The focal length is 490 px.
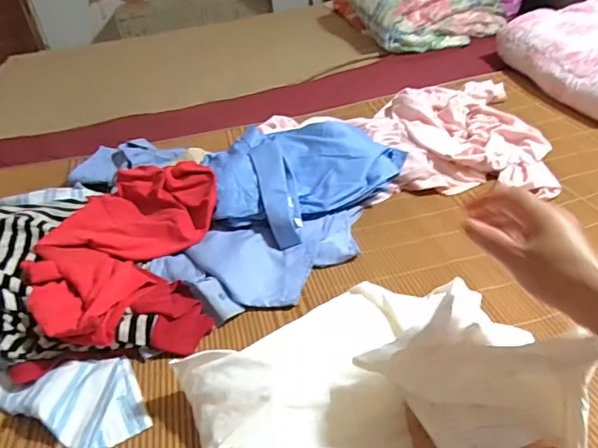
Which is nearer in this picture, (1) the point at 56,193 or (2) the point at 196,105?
(1) the point at 56,193

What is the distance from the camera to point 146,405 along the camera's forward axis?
0.549m

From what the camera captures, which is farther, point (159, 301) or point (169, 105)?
point (169, 105)

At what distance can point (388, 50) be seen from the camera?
1.449 meters

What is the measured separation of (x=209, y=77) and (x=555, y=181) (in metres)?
1.070

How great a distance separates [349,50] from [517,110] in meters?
0.621

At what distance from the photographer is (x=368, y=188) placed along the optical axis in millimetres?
834

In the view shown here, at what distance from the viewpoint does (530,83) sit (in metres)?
1.185

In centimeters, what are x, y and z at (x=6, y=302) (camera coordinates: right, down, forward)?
(-35.6, 9.5, 60.6)

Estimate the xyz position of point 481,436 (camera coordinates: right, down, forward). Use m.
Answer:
(0.151, 0.177, 0.403)

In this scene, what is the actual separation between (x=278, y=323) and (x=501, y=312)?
0.286 metres

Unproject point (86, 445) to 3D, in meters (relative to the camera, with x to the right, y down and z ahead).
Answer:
(-0.217, 0.226, 0.506)

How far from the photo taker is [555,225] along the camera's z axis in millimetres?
365

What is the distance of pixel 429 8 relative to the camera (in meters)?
1.455

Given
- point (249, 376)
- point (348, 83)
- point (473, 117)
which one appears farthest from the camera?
point (348, 83)

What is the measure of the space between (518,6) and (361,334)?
1.474m

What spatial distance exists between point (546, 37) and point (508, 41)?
0.358ft

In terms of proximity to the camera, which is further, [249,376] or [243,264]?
[243,264]

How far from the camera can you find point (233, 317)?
643 mm

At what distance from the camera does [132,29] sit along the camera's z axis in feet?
8.064

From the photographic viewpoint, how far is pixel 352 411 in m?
0.461

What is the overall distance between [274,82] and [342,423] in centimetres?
117.3

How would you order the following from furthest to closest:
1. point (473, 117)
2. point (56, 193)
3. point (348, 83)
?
1. point (348, 83)
2. point (473, 117)
3. point (56, 193)
